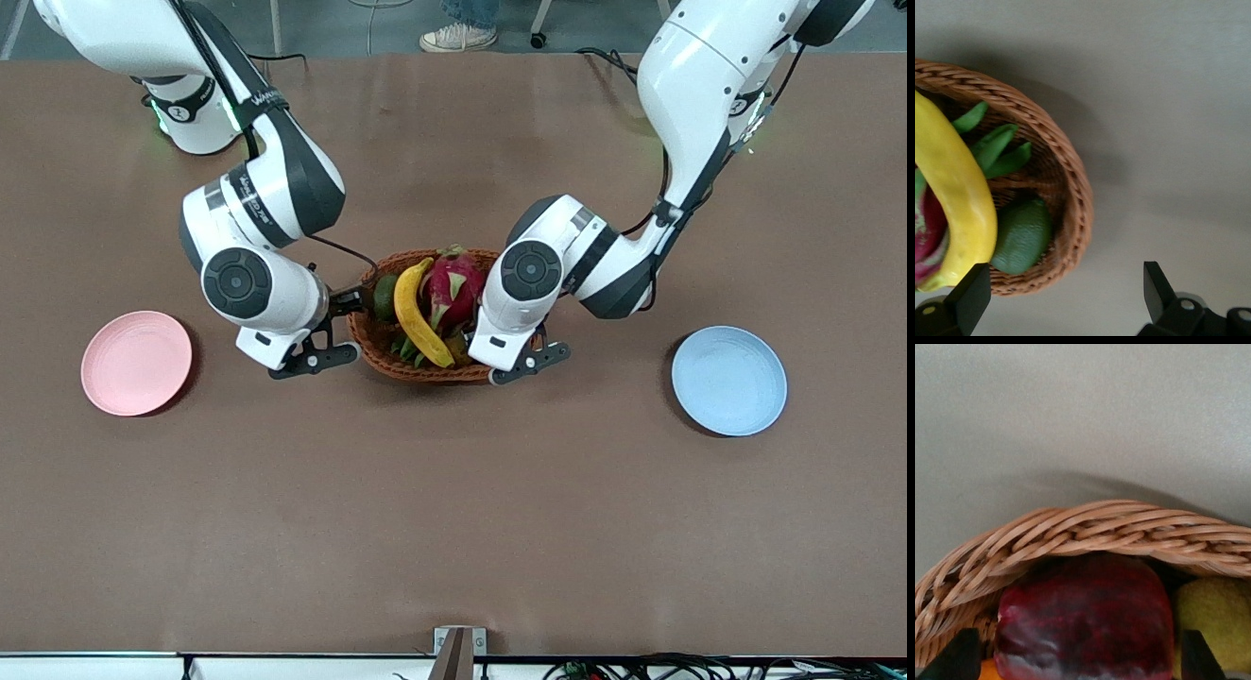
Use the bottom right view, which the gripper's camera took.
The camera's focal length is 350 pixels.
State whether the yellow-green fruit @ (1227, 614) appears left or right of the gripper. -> right
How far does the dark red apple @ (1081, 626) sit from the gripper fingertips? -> 36 millimeters
